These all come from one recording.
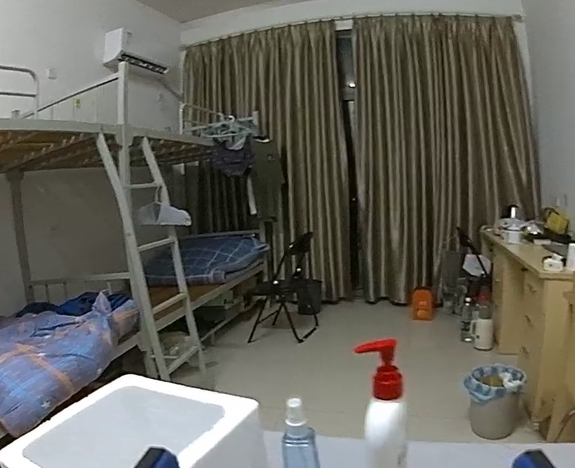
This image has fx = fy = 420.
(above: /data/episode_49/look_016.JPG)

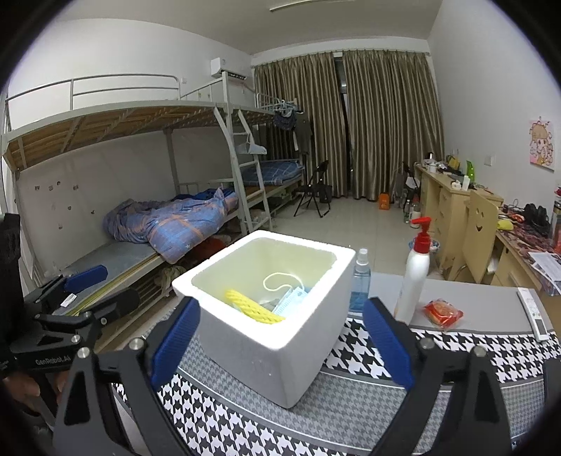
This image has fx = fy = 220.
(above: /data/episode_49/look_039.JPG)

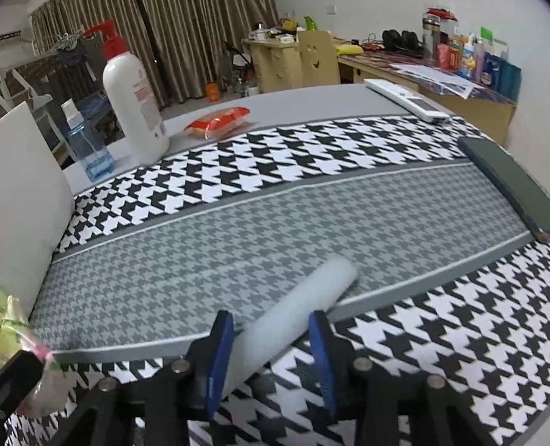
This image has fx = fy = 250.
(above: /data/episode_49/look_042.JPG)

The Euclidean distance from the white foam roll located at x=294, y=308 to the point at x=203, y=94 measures 12.2 feet.
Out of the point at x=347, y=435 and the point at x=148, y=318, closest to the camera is the point at x=347, y=435.
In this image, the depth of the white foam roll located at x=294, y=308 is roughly 0.4 feet.
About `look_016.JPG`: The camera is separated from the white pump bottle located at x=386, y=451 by 1.1 feet.
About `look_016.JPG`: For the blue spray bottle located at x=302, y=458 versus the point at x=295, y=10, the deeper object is the point at x=295, y=10.
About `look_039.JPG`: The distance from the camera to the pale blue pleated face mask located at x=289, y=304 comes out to 1.1 feet.
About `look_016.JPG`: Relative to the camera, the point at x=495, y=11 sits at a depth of 10.7 feet.
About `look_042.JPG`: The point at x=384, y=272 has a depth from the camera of 0.5 feet.
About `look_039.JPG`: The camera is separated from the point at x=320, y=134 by 11.2 feet.
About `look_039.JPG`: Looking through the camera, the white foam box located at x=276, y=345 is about 0.5 feet away.
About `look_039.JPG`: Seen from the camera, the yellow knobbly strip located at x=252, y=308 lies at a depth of 0.9 feet.
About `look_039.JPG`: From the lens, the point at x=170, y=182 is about 7.6 feet away.
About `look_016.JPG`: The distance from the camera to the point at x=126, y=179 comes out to 6.5 feet.
